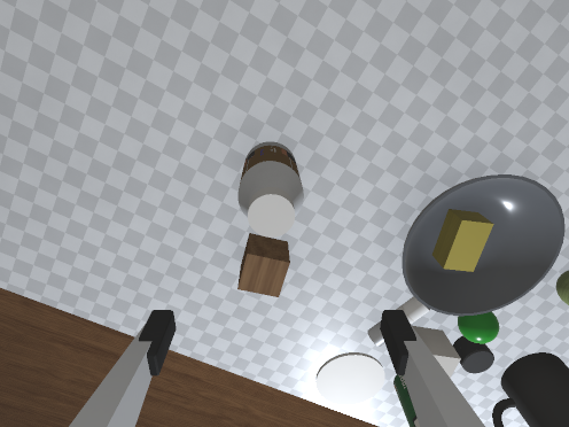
what is distance of the spot at (375,12) to the camera
(A) 86.9 cm
(B) 48.4 cm
(C) 15.0 cm
(D) 27.0 cm
D

Next: the bottle @ (271,189) or the cube @ (264,265), which is closer to the camera?
(A) the bottle
(B) the cube
A

The coaster @ (350,378): more than 60 cm from the lens or not?
(A) No
(B) Yes
A

